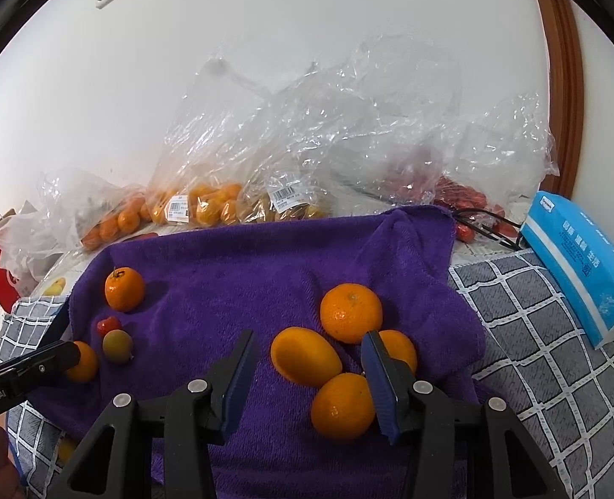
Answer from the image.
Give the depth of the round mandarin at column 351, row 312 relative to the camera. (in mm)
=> 148 millimeters
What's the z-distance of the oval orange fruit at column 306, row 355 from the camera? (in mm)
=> 128 millimeters
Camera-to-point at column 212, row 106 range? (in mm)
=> 286 millimeters
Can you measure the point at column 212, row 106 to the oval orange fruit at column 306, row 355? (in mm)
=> 313 millimeters
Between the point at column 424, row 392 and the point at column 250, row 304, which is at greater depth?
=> the point at column 250, row 304
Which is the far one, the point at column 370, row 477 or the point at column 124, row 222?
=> the point at column 124, row 222
